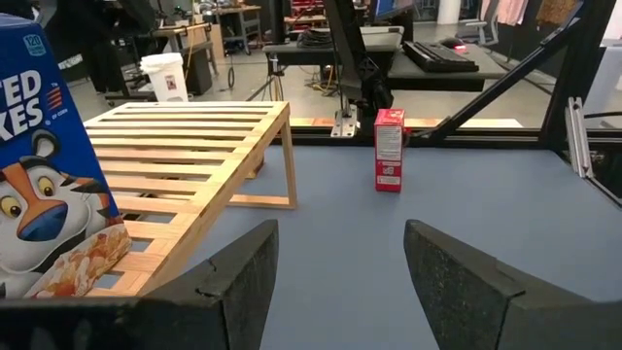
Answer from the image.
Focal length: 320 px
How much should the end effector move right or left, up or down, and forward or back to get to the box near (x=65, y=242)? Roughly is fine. Left 12 cm, down 2 cm and forward 3 cm.
